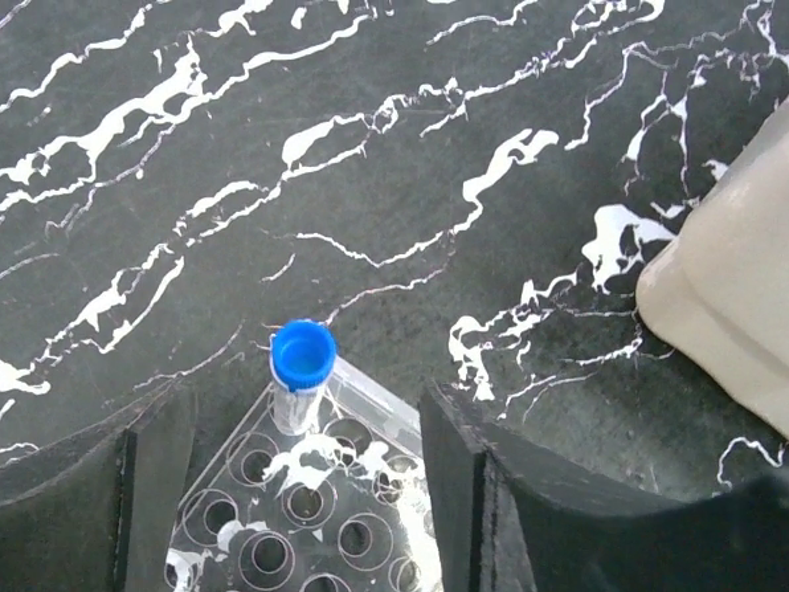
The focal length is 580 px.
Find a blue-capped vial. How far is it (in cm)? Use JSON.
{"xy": [303, 345], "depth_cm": 11.6}
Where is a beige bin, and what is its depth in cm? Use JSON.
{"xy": [768, 288], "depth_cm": 15.2}
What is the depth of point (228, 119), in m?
0.23
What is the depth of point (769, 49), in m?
0.26
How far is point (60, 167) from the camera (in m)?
0.22
